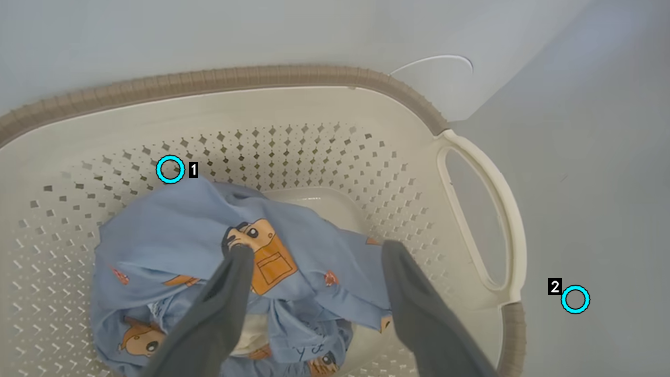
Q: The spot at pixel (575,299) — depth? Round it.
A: 13 inches
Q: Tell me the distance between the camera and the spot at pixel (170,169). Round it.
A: 9 inches
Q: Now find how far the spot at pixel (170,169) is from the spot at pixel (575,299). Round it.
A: 16 inches
